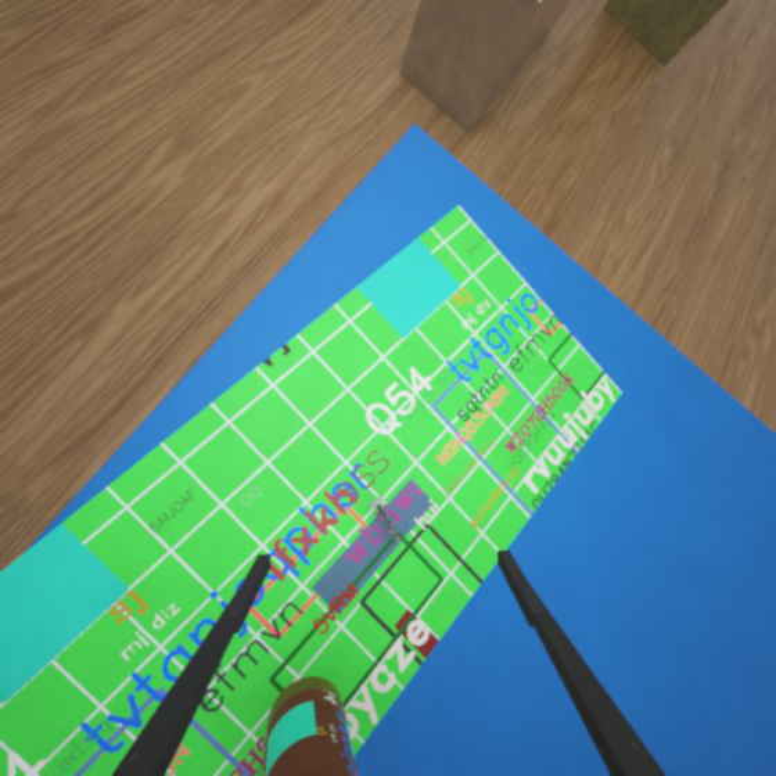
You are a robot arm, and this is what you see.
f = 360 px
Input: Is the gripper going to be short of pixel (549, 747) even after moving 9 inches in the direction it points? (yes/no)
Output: no
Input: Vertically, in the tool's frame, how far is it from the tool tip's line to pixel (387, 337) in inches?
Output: 4.1 inches up
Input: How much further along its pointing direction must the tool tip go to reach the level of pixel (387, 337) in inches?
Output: 7.1 inches
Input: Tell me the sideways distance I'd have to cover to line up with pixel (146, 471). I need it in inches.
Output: 6.9 inches to the left
